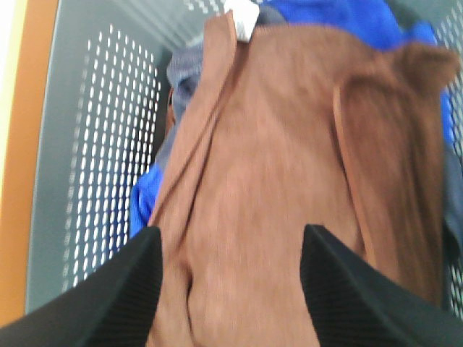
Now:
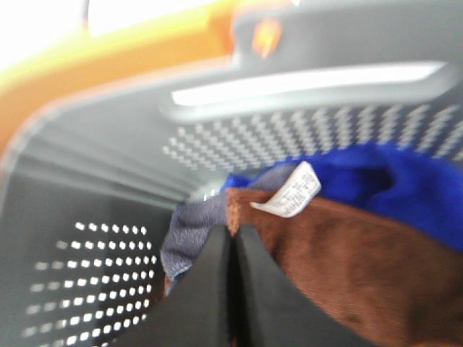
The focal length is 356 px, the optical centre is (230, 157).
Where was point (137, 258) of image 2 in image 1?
[148, 77]
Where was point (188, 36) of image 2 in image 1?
out of view
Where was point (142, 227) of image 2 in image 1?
[151, 54]
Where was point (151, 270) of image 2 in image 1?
[157, 92]
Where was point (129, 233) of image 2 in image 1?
[142, 54]
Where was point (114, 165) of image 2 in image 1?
out of view
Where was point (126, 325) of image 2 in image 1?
[141, 123]
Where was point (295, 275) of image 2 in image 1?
[266, 68]
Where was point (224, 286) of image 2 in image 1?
on the gripper
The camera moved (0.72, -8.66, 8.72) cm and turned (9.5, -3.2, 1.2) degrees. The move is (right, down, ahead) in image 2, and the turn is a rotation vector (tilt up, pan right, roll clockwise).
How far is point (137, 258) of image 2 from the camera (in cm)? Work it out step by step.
Same point in image 1: (148, 77)
Lens distortion: small
Without the rotation = (148, 77) rotated by (-9.5, 3.2, -1.2) degrees = (169, 139)
Shift in y = 139 - 258 = -119 px
Pixels from centre = 139 - 157 = -18 px
Depth = (focal length · move down - pixels from centre · move ahead) / shift = (356 · (-8.66) - (-18) · 8.72) / (-119) = (-3082.96 - (-156.96)) / (-119) = -2926 / (-119) = 24.6 cm
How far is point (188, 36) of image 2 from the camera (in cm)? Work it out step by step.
Same point in image 1: out of view, so can't triangulate
Estimated depth ≈ 11.9 cm
